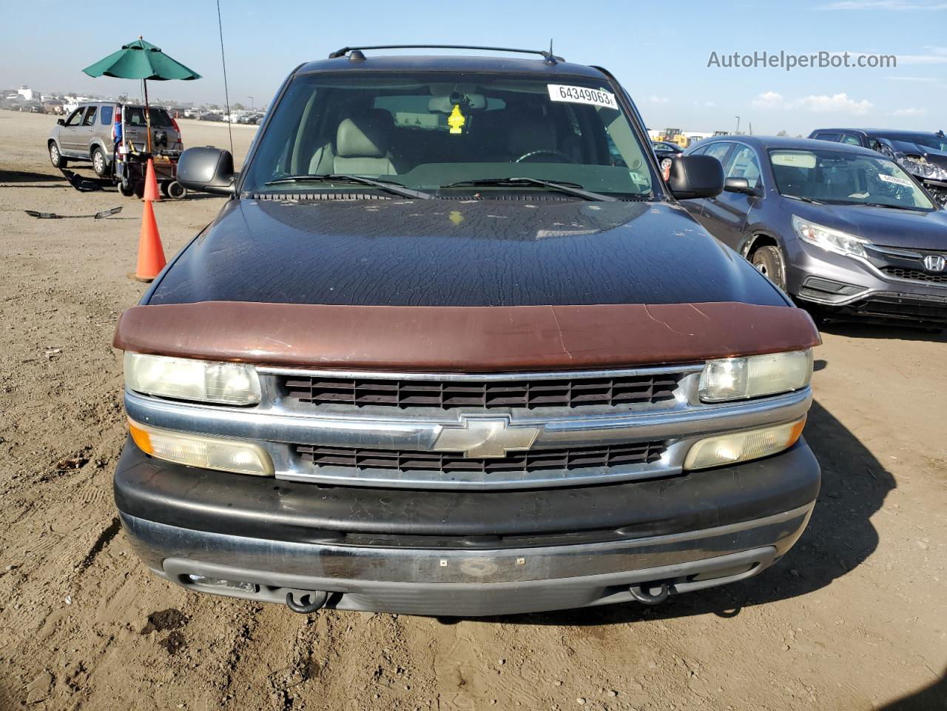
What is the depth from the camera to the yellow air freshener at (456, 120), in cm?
314.1
